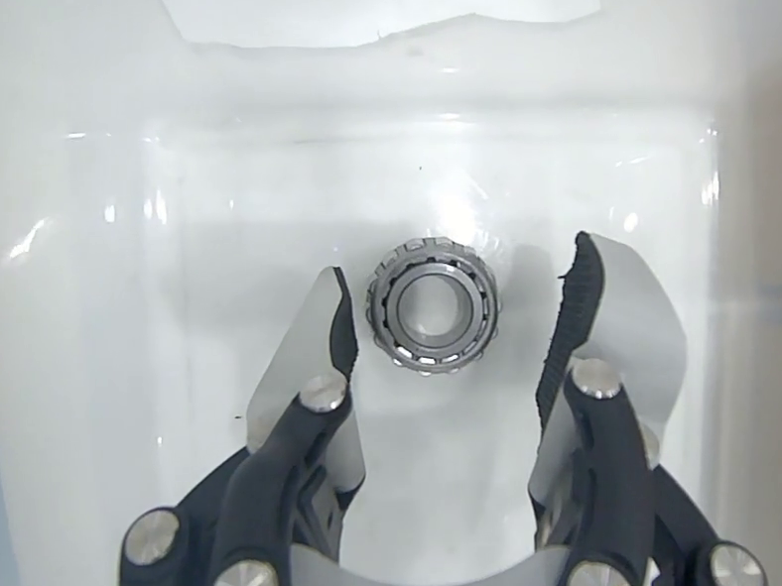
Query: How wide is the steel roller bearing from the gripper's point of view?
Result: ~0.035 m
